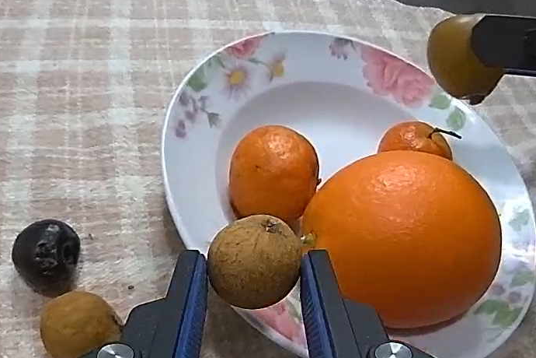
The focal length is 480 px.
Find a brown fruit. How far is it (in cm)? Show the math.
Pixel: (252, 254)
Edges: (254, 215), (254, 308)
Size in the image = 308 - 215 = 93 px
Real size: about 2.4 cm
Distance = focal length * real size / size in the image = 480 * 2.4 / 93 = 12.4 cm
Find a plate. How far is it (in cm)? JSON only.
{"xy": [325, 85], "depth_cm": 24.5}
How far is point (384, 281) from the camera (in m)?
0.144
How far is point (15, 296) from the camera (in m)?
0.152
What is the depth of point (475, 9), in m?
0.624
